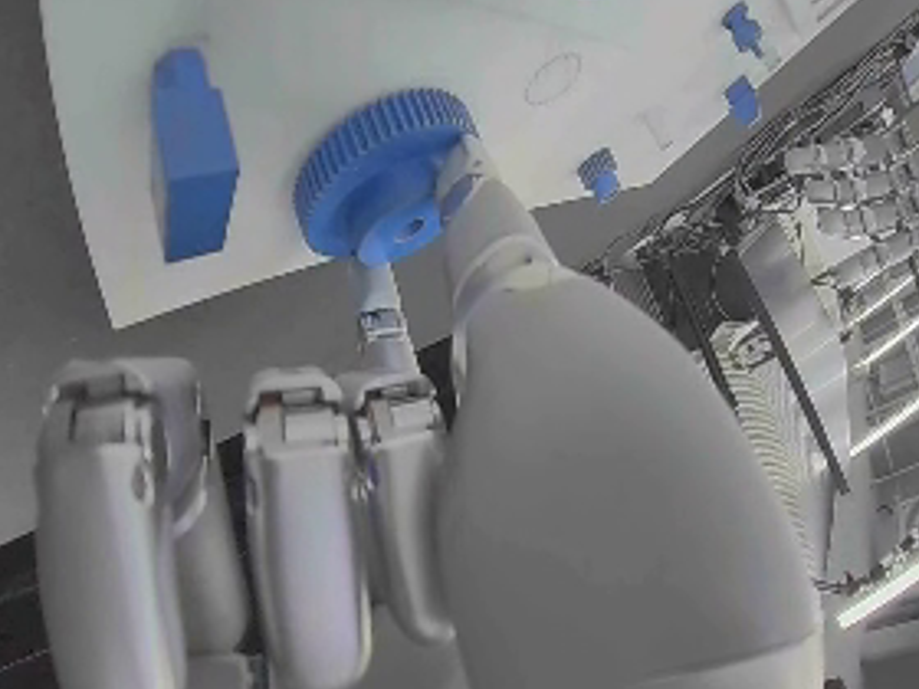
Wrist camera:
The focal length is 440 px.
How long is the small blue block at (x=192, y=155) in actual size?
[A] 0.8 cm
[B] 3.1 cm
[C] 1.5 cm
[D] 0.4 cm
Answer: B
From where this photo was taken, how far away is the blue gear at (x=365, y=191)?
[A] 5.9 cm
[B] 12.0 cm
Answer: B
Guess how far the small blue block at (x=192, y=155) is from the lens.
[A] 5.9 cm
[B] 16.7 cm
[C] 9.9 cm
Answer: A
